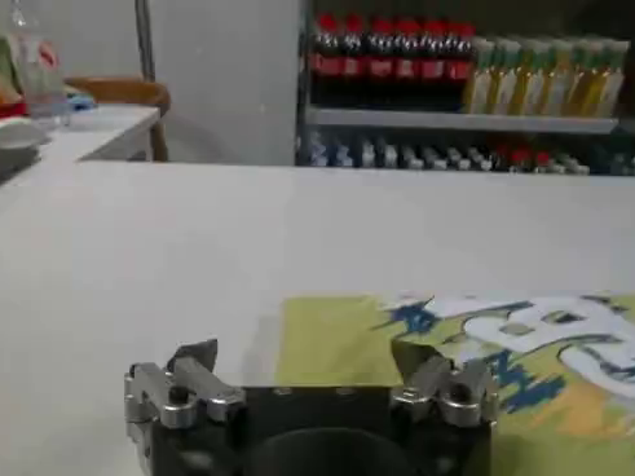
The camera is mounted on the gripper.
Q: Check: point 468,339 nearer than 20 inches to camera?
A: Yes
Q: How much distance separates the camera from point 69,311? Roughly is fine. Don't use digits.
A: Eleven inches
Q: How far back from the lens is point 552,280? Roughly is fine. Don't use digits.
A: Fourteen inches
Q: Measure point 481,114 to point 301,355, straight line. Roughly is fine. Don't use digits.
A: Forty-seven inches
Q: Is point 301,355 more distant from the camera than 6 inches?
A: Yes
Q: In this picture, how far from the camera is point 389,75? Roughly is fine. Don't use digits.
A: Forty-nine inches
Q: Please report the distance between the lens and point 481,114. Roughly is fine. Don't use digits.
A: Fifty inches
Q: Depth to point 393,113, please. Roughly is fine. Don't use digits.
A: Forty-nine inches
